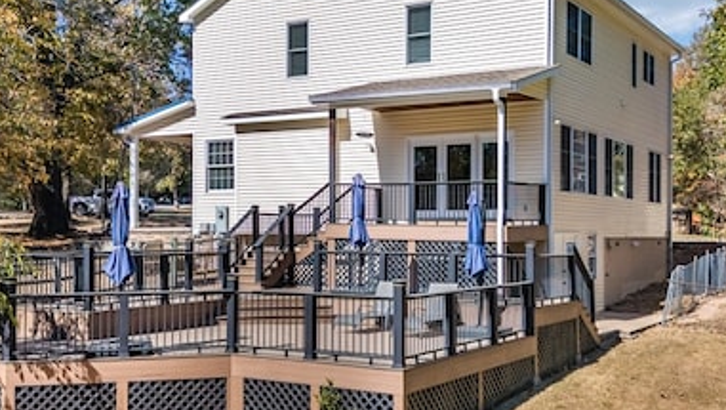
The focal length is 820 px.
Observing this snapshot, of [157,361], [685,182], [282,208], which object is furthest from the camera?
[685,182]

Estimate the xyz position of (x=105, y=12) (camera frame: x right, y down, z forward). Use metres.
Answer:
(-8.79, -6.57, 27.16)

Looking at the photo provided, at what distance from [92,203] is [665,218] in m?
43.9

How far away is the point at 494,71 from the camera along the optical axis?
16958mm

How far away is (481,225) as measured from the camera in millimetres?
13234

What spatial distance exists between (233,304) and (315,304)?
1110 millimetres

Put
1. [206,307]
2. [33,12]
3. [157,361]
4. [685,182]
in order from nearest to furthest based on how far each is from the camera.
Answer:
[157,361] < [206,307] < [33,12] < [685,182]

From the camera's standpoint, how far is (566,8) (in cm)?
1759

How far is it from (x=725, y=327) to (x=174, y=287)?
1119cm

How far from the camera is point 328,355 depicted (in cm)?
1028

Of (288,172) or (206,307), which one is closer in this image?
(206,307)

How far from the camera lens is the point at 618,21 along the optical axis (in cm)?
2082

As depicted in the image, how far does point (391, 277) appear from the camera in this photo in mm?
16209

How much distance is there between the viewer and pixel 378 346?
37.2ft

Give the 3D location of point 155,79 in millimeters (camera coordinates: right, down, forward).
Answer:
(-7353, -4449, 28344)

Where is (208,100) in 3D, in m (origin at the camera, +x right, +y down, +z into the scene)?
(-4.08, -2.77, 21.27)

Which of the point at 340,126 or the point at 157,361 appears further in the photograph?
the point at 340,126

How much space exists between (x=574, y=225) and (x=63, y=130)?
601 inches

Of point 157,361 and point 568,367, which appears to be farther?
point 568,367

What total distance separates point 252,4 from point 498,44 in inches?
265

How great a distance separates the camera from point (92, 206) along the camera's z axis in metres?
57.4

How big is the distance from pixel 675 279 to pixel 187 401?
11.7 metres

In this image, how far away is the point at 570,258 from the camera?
49.0 ft
